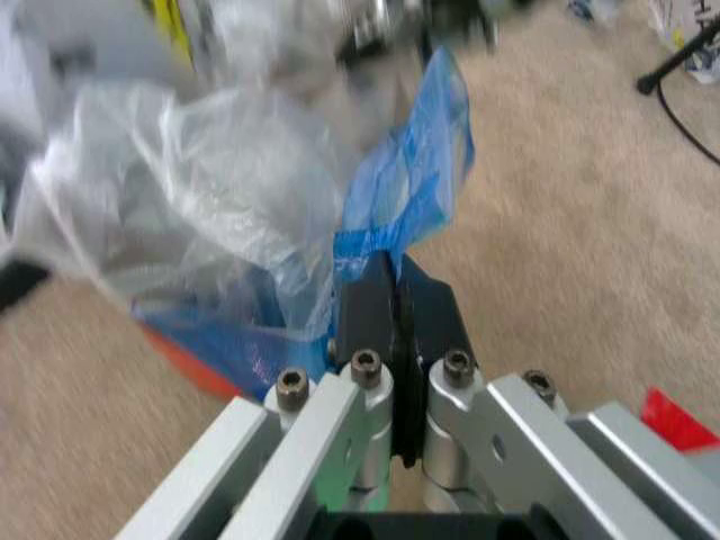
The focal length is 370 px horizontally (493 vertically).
Q: Distance between the spot at pixel 669,115 and the spot at pixel 28,441 please
a) 1832 millimetres
b) 1091 millimetres
A: b)
Q: Estimate how far from the lens the spot at pixel 28,441 is.
a) 219 millimetres
b) 415 millimetres
c) 116 millimetres
d) 786 millimetres
A: b)
Q: Distance of the spot at pixel 642,377 from the lens?
a) 330 millimetres
b) 694 millimetres
c) 478 millimetres
d) 1006 millimetres
A: c)
Q: I want to know how far the spot at pixel 541,356 is from the camera.
a) 489 millimetres
b) 157 millimetres
c) 89 millimetres
d) 277 millimetres
A: a)
